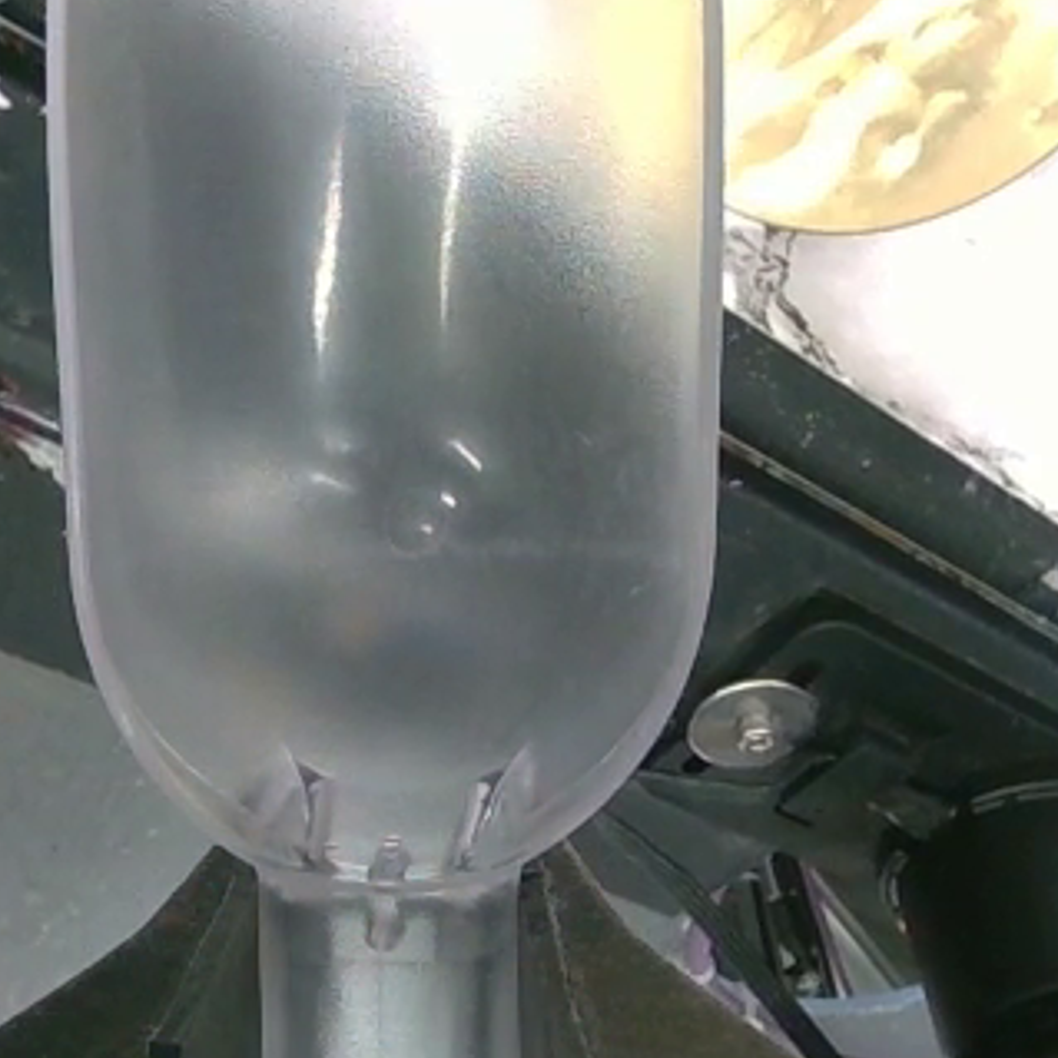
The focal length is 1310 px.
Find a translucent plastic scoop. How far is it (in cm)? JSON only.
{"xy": [389, 121], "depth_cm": 10.7}
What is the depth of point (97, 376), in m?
0.116
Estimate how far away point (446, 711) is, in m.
0.117
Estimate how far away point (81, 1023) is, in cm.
8.9
